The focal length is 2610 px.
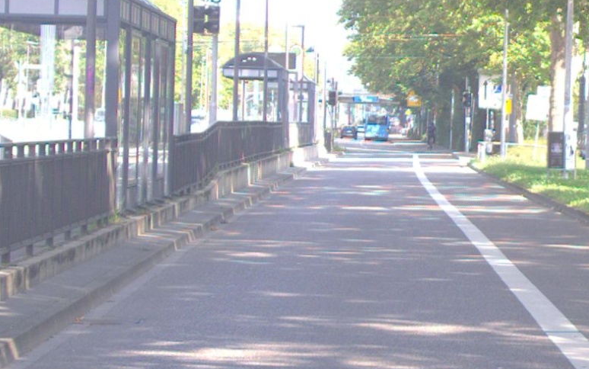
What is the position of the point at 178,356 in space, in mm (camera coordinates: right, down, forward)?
(-744, 1092, 16760)

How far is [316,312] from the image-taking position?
67.4 feet

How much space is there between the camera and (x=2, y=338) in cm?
1651

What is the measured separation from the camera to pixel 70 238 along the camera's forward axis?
76.0 feet

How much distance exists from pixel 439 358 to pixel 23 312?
3197 millimetres

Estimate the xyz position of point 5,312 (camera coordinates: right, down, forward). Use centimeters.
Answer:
(-200, 88, 1820)

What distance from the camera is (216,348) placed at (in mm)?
17522

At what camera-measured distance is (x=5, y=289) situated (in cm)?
1835

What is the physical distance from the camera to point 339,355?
16.9m

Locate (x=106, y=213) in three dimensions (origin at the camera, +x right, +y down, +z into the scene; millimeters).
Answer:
(-1855, 287, 25939)

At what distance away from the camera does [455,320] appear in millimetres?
19721

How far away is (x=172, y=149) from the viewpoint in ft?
110

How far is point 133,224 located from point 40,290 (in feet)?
27.7

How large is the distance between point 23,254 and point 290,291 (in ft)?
12.4

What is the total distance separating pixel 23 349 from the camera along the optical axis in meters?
16.1
